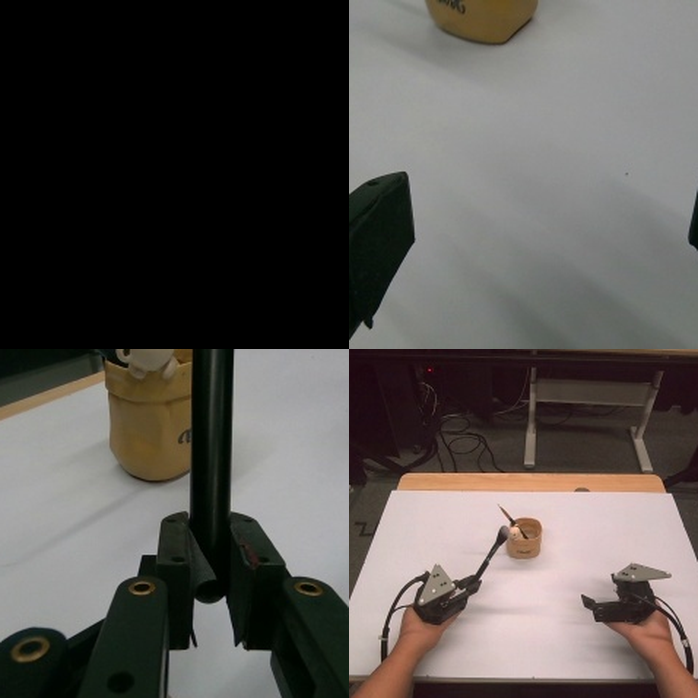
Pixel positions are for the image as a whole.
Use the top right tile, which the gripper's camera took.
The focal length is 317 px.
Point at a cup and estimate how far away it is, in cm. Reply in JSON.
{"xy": [480, 17], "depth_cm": 21.2}
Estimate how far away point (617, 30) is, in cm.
23.3
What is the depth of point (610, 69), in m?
0.208
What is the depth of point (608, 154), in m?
0.168
